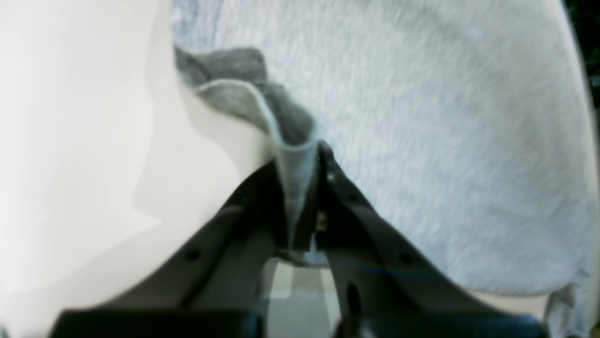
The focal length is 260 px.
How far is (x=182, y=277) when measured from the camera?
5.6 cm

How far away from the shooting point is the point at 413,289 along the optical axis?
54 millimetres

